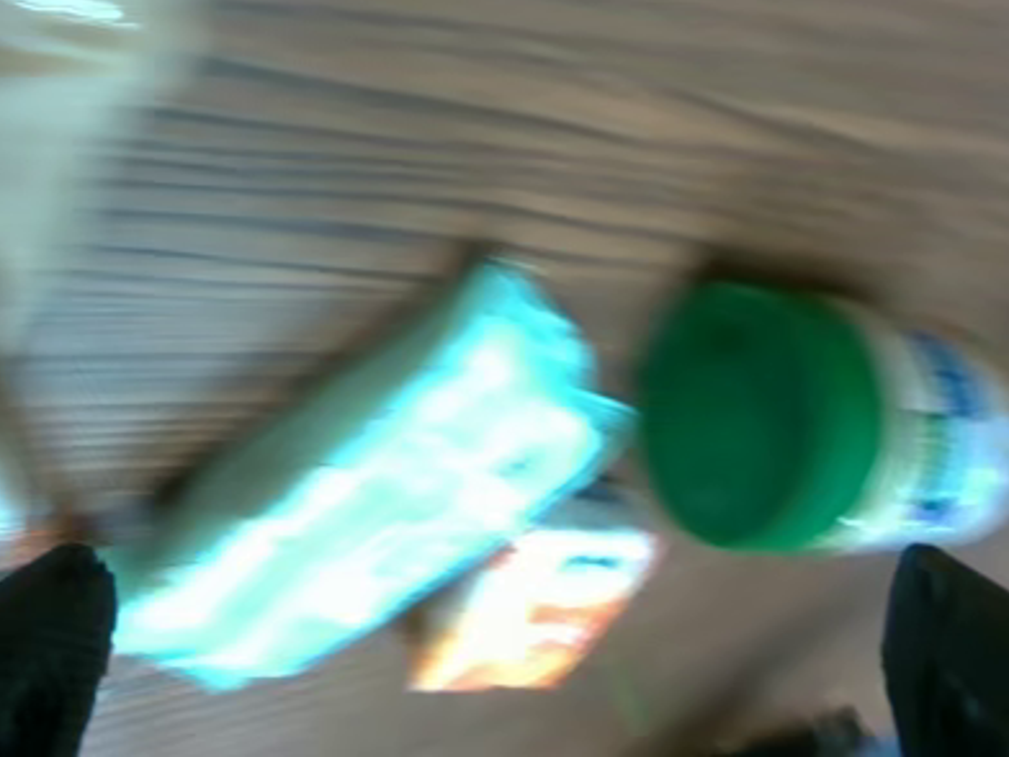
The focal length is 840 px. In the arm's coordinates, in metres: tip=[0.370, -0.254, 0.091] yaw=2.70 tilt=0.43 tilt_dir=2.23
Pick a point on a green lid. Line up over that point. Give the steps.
Green lid: pixel (760, 408)
Going straight down, the gripper lands at: (300, 188)
Error right in the image ≈ 0.101 m
Error up in the image ≈ -0.063 m
Image right, in the arm's axes = (cos(yaw), sin(yaw)) = (cos(2.70), sin(2.70)) = (-0.904, 0.427)
Image up, in the arm's axes = (-sin(yaw), cos(yaw)) = (-0.427, -0.904)
Move = error right × image right + error up × image up = 0.101 × (-0.904, 0.427) + (-0.063) × (-0.427, -0.904) = (-0.064, 0.100) m
Goal = tip + move = (0.370, -0.254) + (-0.064, 0.100) = (0.306, -0.154) m
Distance to move = √((-0.064)² + 0.100²) = 0.119 m
Lined up already (within 0.02 m)? 0.119 ≥ 0.02, so no
